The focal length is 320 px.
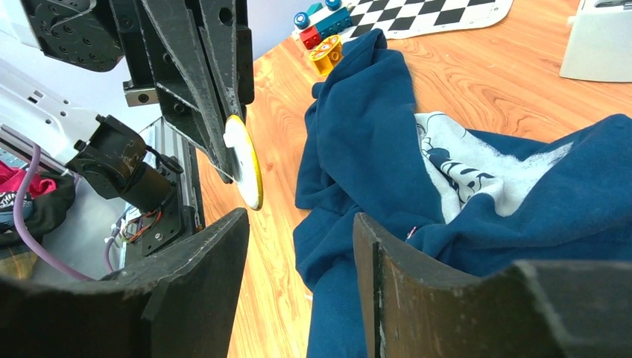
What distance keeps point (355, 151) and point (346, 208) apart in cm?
6.1

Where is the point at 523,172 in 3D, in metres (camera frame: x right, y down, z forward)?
(0.164, -0.003, 0.247)

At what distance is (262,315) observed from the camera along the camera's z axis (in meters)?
0.313

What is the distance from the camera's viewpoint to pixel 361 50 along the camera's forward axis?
41.7 cm

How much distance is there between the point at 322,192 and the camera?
1.158 feet

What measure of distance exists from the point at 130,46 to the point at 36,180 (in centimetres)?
71.1

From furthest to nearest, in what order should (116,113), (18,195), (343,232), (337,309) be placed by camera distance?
(116,113)
(18,195)
(343,232)
(337,309)

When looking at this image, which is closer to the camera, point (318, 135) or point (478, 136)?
point (478, 136)

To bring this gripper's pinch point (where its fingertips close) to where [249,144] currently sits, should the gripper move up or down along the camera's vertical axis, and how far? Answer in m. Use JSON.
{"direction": "up", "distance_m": 0.032}

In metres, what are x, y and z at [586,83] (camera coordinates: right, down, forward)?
(0.263, -0.090, 0.303)

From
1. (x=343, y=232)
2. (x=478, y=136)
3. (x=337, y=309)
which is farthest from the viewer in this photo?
(x=478, y=136)

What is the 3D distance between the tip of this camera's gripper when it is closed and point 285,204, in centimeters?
24.5

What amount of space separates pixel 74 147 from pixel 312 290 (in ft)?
1.095

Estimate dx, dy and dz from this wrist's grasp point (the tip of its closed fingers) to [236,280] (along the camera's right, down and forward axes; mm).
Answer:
(-24, 22, -26)

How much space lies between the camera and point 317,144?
37.3 cm

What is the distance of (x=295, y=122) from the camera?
486mm

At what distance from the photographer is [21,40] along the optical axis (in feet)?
0.851

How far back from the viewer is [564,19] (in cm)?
36.4

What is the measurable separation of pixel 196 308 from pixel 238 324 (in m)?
0.265

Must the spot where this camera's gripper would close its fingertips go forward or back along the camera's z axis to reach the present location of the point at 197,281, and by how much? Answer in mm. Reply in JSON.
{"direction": "back", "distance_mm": 65}

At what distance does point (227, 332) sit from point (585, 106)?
1.158ft

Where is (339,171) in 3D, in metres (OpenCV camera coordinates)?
(0.027, -0.005, 0.329)

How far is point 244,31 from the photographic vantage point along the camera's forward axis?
0.624 feet

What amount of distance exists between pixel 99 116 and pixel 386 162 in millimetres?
369

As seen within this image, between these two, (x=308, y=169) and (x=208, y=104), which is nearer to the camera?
(x=208, y=104)

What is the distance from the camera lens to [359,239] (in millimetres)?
120

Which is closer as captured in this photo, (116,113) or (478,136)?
(478,136)
